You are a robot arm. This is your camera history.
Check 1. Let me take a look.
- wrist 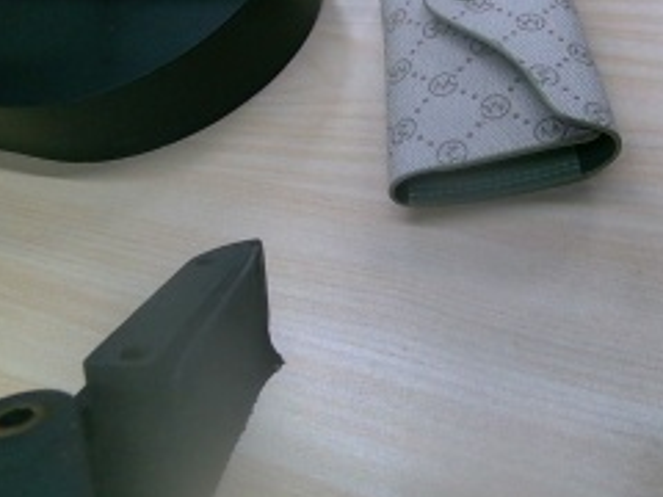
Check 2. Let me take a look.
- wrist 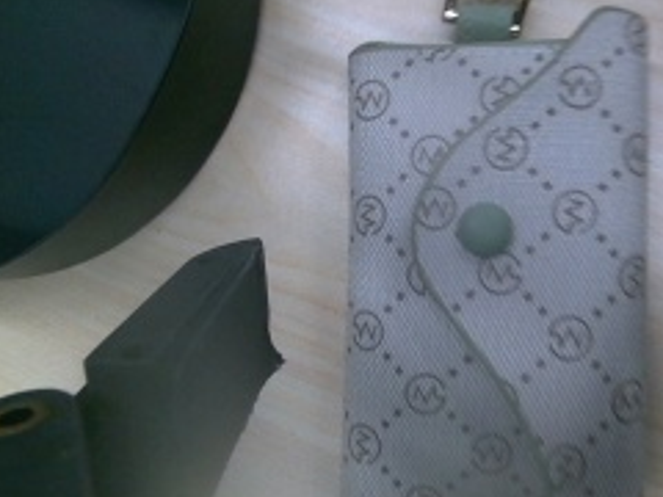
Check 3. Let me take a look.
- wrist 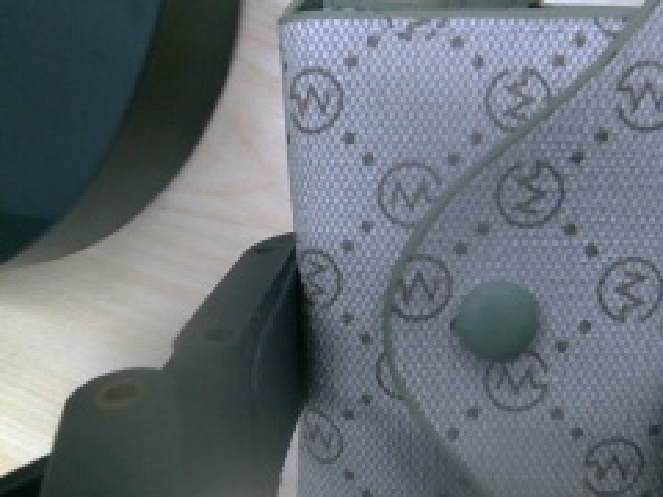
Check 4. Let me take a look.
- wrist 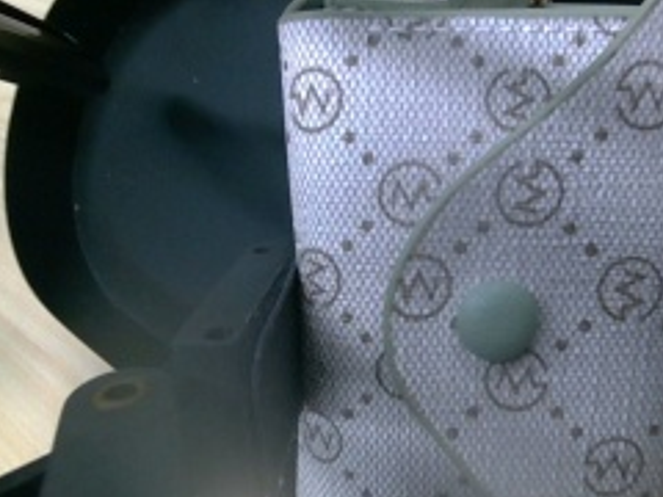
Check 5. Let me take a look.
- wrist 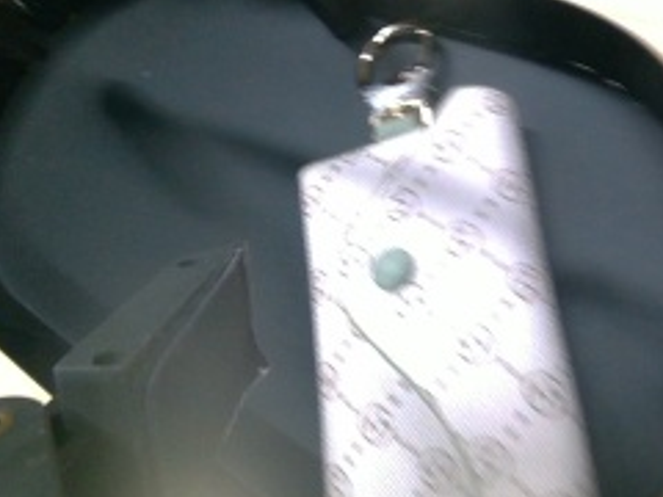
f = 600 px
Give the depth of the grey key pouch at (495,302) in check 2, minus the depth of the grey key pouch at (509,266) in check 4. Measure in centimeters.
3.8 cm

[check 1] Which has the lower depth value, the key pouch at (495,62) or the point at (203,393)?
the point at (203,393)

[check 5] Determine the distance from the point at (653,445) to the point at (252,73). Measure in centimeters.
17.3 cm

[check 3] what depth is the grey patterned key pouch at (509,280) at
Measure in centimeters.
7.4 cm

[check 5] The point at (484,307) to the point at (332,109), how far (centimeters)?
9.2 cm

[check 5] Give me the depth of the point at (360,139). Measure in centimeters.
18.8 cm

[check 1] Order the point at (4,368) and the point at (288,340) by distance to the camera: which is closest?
the point at (288,340)

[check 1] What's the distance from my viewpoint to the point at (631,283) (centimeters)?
14.5 cm

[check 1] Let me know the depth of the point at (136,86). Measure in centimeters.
20.6 cm

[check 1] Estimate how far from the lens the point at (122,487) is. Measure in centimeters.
7.2 cm

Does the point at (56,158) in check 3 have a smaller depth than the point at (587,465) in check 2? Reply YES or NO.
NO

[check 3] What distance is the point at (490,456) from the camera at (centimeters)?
7.9 cm

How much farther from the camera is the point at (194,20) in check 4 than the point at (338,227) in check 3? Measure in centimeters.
17.2 cm

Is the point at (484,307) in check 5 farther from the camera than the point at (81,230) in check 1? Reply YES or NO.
NO

